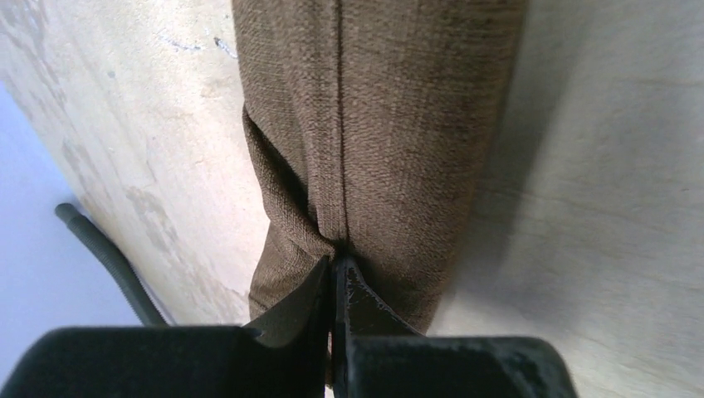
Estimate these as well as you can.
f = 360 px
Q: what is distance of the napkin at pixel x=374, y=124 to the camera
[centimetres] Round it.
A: 11 cm from the camera.
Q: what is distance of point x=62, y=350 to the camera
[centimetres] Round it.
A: 3 cm from the camera.
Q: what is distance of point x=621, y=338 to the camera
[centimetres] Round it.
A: 10 cm from the camera.
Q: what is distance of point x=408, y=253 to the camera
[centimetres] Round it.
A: 13 cm from the camera.
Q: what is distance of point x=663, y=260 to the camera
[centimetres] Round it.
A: 9 cm from the camera.
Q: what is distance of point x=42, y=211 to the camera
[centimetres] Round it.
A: 47 cm from the camera.
